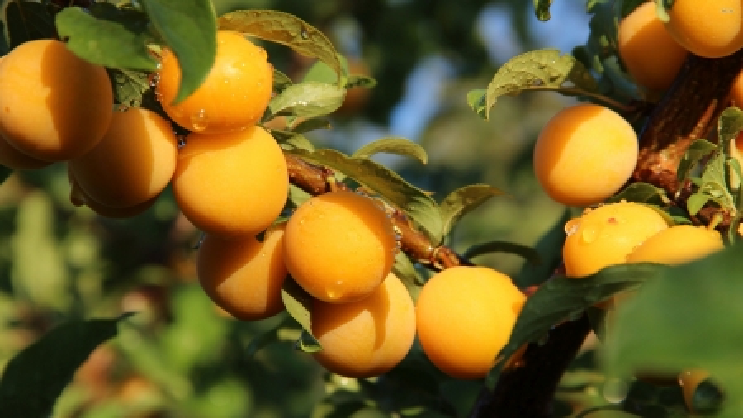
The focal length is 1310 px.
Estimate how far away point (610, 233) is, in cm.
34.8
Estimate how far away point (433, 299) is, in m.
0.378
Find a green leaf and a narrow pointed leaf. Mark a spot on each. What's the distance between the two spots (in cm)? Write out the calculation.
Green leaf: pixel (568, 304), depth ≈ 31.2 cm
Narrow pointed leaf: pixel (392, 149), depth ≈ 39.2 cm
Gap in the image plane ≈ 5.7 cm
Depth gap = 39.2 - 31.2 = 8.0 cm
Total distance = √(gap in the image plane² + depth gap²) = √(5.7² + 8.0²) = 9.8 cm
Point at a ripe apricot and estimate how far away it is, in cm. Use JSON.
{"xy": [231, 182], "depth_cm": 34.8}
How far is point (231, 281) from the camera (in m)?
0.376
